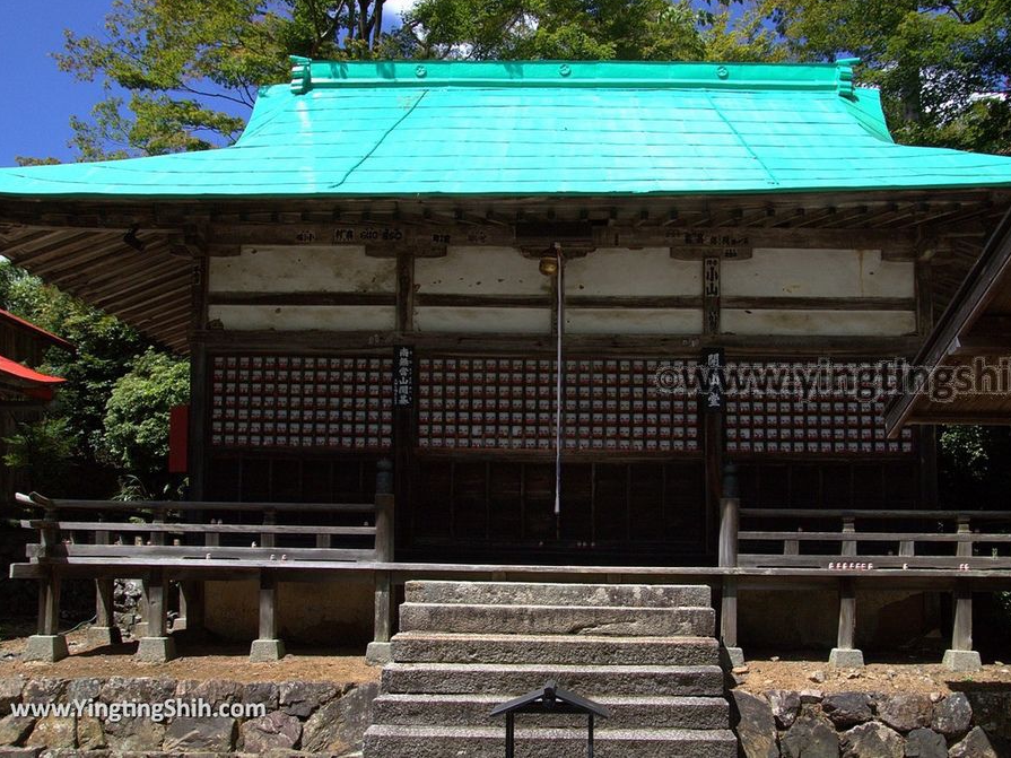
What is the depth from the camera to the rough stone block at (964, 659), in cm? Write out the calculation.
Edges: (942, 660), (981, 661)
Physical size parallel to the image plane ≈ 36.8 cm
Size in the image = √((981 - 942)² + (661 - 660)²) = 39 px
Focal length ≈ 930 px
Distance = focal length · physical size / size in the image = 930 · 36.8 / 39 = 877.5 cm
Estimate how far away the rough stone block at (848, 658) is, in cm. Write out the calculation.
Edges: (828, 660), (864, 660)
Physical size parallel to the image plane ≈ 34.1 cm
Size in the image = 864 - 828 = 36 px
Distance = focal length · physical size / size in the image = 930 · 34.1 / 36 = 880.9 cm
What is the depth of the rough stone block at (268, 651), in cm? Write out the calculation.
Edges: (249, 651), (284, 651)
Physical size parallel to the image plane ≈ 32.9 cm
Size in the image = 284 - 249 = 35 px
Distance = focal length · physical size / size in the image = 930 · 32.9 / 35 = 874.2 cm
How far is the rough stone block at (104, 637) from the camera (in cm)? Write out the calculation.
Edges: (86, 635), (121, 635)
Physical size parallel to the image plane ≈ 38.6 cm
Size in the image = 121 - 86 = 35 px
Distance = focal length · physical size / size in the image = 930 · 38.6 / 35 = 1025.7 cm
